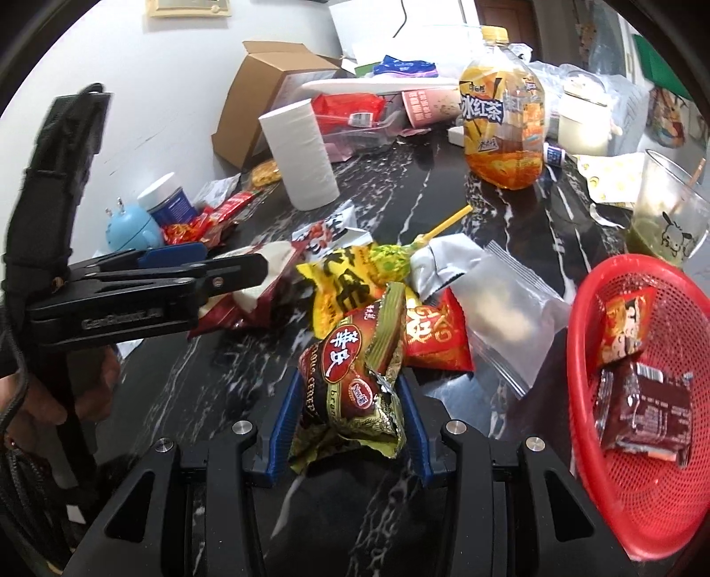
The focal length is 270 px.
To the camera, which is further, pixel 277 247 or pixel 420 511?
pixel 277 247

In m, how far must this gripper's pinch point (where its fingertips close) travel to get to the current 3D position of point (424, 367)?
0.05

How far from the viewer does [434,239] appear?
0.18 m

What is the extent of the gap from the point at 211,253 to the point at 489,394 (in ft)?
1.10

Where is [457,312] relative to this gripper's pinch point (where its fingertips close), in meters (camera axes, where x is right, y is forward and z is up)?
(0.061, 0.019, 0.031)

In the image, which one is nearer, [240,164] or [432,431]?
[432,431]

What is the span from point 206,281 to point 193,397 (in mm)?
123

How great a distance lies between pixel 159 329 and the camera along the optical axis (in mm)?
92

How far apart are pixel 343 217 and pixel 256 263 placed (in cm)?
10.0

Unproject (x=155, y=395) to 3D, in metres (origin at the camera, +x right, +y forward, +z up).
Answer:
(-0.173, 0.190, -0.083)

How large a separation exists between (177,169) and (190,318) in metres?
0.47

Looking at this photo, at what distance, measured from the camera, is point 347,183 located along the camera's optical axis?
350 mm

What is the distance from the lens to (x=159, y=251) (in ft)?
0.54

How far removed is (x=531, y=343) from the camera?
0.12 meters

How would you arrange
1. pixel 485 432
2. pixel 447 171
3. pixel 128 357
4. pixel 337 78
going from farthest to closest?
pixel 337 78 > pixel 447 171 > pixel 128 357 > pixel 485 432

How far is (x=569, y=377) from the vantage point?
80 millimetres

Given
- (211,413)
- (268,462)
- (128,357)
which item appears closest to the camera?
(268,462)

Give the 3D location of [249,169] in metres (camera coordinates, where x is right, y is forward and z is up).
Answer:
(-0.207, 0.489, 0.276)

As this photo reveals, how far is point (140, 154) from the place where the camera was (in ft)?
1.02

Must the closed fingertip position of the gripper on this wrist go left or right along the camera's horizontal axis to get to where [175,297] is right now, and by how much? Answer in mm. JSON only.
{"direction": "left", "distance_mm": 68}

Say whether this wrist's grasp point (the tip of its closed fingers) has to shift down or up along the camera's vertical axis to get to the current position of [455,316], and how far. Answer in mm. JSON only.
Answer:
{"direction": "up", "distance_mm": 29}

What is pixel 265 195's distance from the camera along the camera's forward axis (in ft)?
1.29

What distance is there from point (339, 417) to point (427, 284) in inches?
4.18

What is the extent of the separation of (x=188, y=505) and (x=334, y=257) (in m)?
0.16

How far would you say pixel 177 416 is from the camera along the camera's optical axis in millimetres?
172

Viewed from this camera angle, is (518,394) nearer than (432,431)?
No

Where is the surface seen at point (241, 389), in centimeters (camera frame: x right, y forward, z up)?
(-7.7, 17.8, -6.1)
